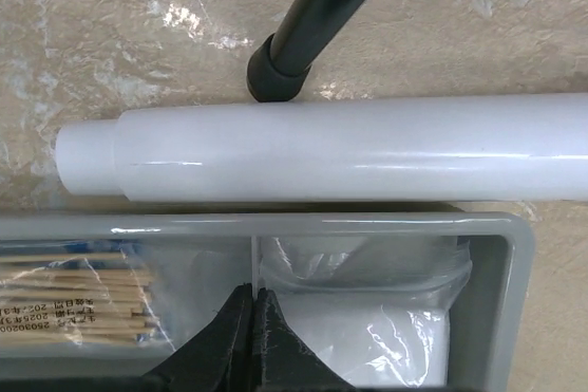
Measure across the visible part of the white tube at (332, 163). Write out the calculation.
Real span ≈ 2.9 cm
Edge pixels: (331, 104), (334, 201)
Apparent span = √((334 − 331)² + (201 − 104)²) = 97 px
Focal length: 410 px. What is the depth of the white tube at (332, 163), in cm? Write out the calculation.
Distance from the camera = focal length × real span / apparent span = 410 × 2.9 / 97 = 12.3 cm
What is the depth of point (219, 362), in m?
0.082
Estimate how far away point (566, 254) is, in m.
0.166
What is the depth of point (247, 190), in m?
0.125
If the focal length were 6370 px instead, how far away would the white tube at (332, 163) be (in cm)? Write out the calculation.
Distance from the camera = focal length × real span / apparent span = 6370 × 2.9 / 97 = 190.4 cm
